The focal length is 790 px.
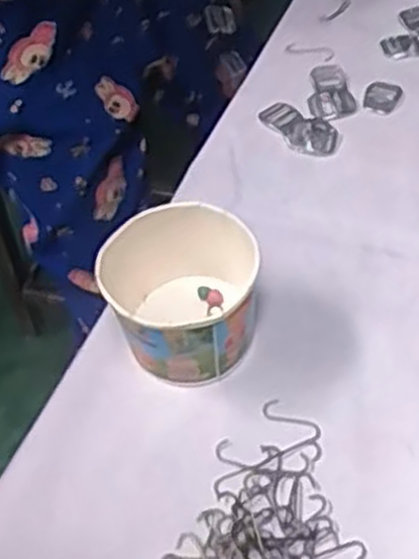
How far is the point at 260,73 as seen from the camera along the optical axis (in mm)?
683

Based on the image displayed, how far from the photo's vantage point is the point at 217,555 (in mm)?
437

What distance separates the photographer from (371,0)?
0.73 m

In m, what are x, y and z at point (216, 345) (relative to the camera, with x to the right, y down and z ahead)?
(0.005, 0.037, 0.467)

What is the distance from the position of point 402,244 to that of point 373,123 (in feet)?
0.42

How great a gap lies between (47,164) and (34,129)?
0.05m

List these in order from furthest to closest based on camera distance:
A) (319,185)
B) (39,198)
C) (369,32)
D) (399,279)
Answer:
(39,198) > (369,32) > (319,185) > (399,279)

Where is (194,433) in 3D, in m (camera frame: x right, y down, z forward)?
(-0.008, 0.088, 0.481)

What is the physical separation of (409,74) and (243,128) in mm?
156

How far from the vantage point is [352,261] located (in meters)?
0.55

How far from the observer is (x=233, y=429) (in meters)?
0.48

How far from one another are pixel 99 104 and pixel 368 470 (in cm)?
57.0

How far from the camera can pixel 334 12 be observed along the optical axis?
0.72m

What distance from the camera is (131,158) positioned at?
0.93 meters

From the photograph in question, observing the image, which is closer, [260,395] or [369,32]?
[260,395]

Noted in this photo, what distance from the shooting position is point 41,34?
0.82m

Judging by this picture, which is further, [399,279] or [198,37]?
[198,37]

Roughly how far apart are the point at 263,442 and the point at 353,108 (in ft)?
0.98

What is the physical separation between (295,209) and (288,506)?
8.60 inches

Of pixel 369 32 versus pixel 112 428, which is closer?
pixel 112 428

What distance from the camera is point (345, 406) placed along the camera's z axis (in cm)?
48.1

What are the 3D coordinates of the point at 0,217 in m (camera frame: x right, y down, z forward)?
(-0.371, -0.113, 1.440)

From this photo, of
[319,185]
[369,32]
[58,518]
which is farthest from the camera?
[369,32]
